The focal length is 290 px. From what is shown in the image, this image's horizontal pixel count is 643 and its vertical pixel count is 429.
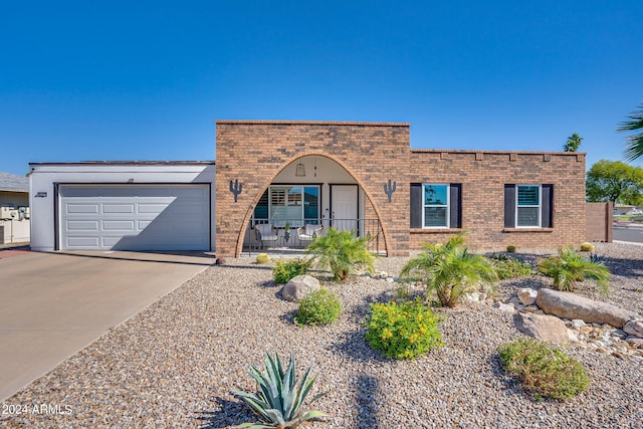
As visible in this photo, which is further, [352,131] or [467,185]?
[467,185]

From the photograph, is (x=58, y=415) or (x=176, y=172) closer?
(x=58, y=415)

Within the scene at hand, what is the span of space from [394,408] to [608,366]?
2455 mm

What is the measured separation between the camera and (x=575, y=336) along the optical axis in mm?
3867

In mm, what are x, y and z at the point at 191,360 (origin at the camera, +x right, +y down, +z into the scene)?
(-1418, 1588, 3211)

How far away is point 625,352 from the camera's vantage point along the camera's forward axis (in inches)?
138

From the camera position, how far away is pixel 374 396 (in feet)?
8.79

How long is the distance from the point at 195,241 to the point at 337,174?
5849mm

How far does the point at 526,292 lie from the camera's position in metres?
4.88

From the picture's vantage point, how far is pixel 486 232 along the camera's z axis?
34.9 feet

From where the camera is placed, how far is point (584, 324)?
4191 mm

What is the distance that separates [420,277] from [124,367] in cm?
406

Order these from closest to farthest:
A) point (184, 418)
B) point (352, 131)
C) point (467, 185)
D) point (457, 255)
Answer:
1. point (184, 418)
2. point (457, 255)
3. point (352, 131)
4. point (467, 185)

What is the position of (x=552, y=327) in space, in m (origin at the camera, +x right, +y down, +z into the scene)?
(2.90, 1.42, 3.71)

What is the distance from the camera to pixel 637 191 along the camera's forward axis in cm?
3059

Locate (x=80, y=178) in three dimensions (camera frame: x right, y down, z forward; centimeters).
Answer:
(-876, -132, 1073)

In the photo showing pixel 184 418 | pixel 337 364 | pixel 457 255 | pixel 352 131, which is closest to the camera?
pixel 184 418

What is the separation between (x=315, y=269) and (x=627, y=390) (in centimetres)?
503

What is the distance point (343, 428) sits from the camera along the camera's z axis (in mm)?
2312

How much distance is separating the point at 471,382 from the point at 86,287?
23.1ft

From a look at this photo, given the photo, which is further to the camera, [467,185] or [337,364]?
[467,185]

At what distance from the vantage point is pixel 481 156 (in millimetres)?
10508

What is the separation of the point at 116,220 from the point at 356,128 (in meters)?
9.29
